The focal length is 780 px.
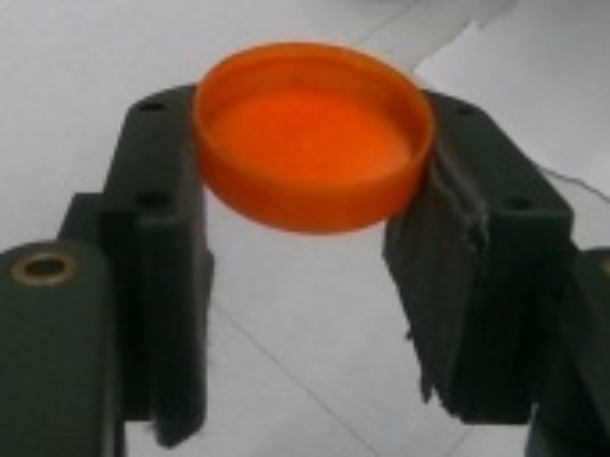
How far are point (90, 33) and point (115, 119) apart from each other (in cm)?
3.4

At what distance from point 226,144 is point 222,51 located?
0.407 ft

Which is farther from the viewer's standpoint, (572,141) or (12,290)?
(572,141)

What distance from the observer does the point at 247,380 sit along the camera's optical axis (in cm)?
16.3

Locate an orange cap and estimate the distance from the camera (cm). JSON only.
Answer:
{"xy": [315, 148], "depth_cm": 10.5}

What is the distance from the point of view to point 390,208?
98 millimetres

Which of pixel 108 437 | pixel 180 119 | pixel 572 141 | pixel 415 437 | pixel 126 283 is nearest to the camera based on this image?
pixel 108 437

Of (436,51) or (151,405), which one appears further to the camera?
(436,51)

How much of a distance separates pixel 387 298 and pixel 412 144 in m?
0.078

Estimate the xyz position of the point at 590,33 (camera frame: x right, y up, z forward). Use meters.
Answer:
(0.085, 0.059, 0.240)

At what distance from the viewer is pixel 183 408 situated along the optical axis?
8.5 centimetres

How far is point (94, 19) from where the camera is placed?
0.224 m

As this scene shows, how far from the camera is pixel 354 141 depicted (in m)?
0.106

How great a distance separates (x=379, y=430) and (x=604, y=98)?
4.78 inches

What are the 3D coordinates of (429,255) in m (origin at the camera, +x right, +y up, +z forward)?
(0.015, -0.003, 0.097)

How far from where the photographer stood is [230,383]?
163 mm

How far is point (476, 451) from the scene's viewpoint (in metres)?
0.160

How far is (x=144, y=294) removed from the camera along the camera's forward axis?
0.081 m
